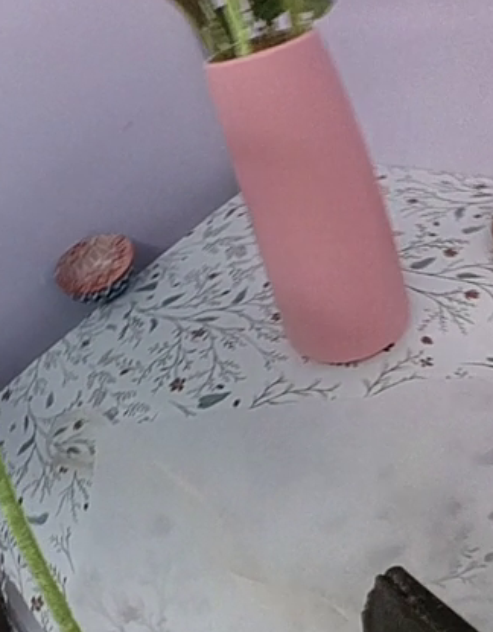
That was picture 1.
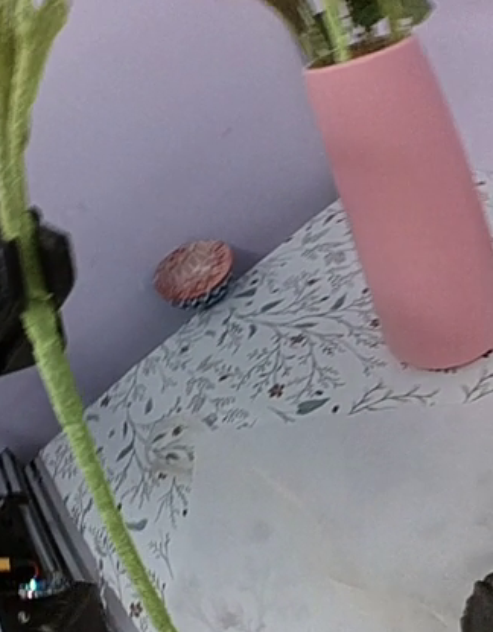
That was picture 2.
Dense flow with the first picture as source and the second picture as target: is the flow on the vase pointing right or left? Right
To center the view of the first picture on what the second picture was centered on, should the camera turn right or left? Left
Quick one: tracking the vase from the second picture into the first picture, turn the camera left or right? Left
